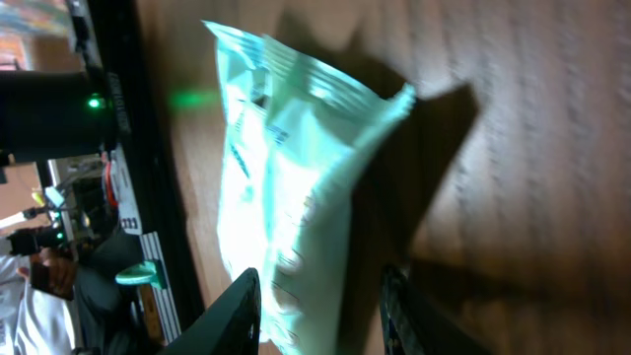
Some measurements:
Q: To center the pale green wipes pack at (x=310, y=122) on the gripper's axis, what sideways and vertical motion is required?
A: left by 0.1 cm, up by 4.9 cm
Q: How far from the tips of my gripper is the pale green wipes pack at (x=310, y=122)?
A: 5.0 cm
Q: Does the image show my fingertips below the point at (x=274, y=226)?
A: yes
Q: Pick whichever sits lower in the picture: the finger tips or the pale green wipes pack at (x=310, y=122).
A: the finger tips
